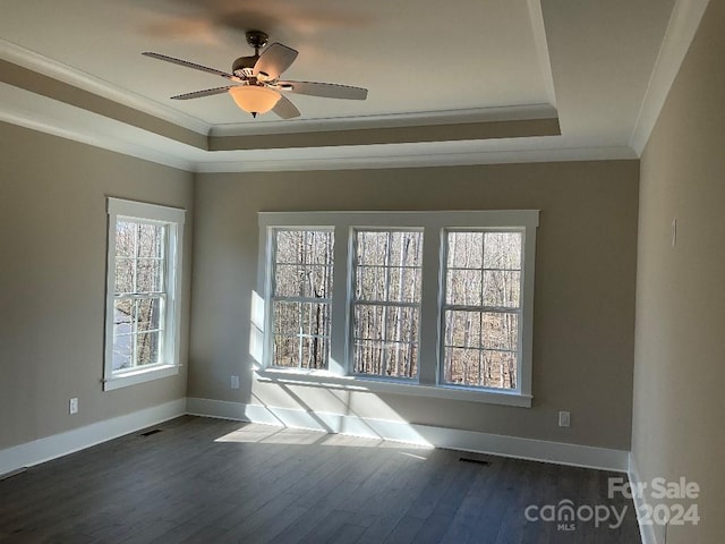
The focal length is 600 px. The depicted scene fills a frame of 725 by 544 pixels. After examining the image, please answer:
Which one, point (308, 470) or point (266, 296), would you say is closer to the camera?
point (308, 470)

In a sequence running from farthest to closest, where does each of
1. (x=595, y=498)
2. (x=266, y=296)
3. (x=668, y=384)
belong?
(x=266, y=296) > (x=595, y=498) > (x=668, y=384)

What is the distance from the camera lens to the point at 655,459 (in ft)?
10.3

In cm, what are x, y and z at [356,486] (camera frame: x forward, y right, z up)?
(425, -4, -152)

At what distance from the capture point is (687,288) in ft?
7.67

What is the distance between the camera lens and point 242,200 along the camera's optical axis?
19.5 ft

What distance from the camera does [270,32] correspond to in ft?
10.4

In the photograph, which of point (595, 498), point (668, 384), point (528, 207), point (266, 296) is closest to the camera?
point (668, 384)

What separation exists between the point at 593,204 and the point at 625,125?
906 mm

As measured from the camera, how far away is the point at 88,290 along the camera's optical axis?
4.88 metres

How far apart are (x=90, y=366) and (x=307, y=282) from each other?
2049mm

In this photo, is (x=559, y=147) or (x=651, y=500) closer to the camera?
(x=651, y=500)

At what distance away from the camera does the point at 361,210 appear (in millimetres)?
5477

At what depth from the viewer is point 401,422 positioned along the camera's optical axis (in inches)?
210

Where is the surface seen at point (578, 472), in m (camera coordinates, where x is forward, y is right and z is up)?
(4.66, 1.68, -1.56)

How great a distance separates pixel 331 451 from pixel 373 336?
1123mm

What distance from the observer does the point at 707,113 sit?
2004 millimetres

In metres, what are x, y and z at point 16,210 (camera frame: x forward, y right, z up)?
(4.24, -2.45, 0.44)

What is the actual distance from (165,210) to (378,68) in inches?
113

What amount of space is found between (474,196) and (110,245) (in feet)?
10.2

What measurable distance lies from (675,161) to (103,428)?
470 centimetres

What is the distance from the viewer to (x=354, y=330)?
5.62m

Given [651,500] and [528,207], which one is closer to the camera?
[651,500]
